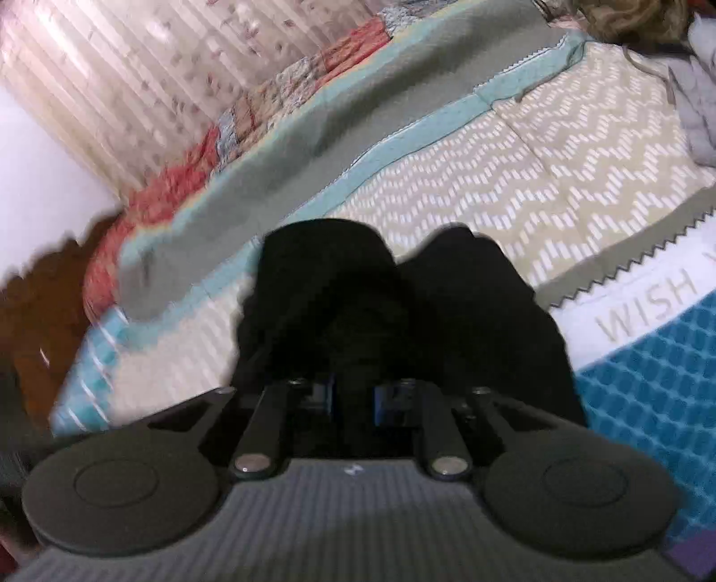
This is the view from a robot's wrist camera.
Compared with the spot at 407,246, the spot at 129,378 is farther from the lens by 0.42 meters.
Of the spot at 299,75 and the spot at 93,385, the more remote from the camera is the spot at 299,75.
As far as I can tell, the spot at 208,140 is 1.01 meters from the camera.
The spot at 93,126 sits 1.06 meters from the camera.
